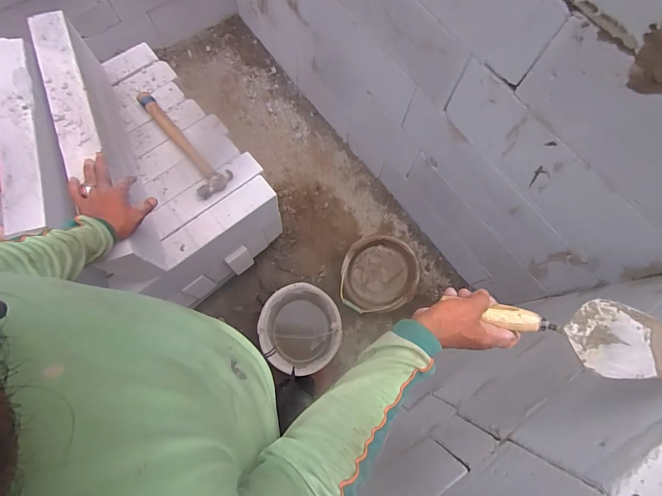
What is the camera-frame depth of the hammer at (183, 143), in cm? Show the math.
Opposite edges: (145, 92), (211, 195)
True size across the view ≈ 32.5 cm
Size in the image = √((211 − 145)² + (195 − 92)²) = 122 px
Focal length ≈ 350 px
Depth = focal length × true size / size in the image = 350 × 32.5 / 122 = 93.2 cm
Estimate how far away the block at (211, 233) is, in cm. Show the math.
Opposite edges: (140, 292), (276, 195)
True size across the view ≈ 47.4 cm
Size in the image = √((276 − 140)² + (292 − 195)²) = 167 px
Depth = focal length × true size / size in the image = 350 × 47.4 / 167 = 99.3 cm
